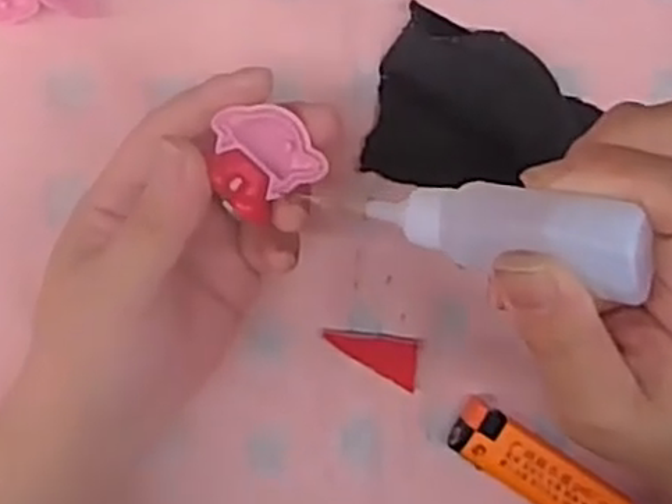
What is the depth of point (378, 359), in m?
0.36
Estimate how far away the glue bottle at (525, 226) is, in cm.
24.0
